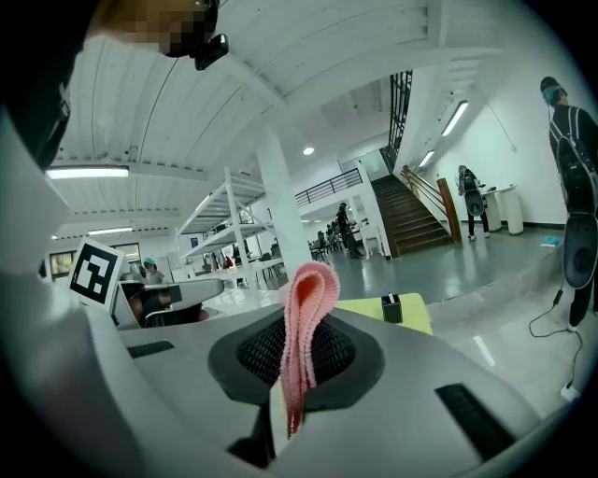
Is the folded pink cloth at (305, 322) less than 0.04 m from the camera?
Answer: No
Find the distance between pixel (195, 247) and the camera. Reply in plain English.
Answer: Approximately 1.72 m.
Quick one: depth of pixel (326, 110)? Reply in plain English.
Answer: I'd say 3.90 m.
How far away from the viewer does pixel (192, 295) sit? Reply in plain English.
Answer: 0.14 m from the camera.
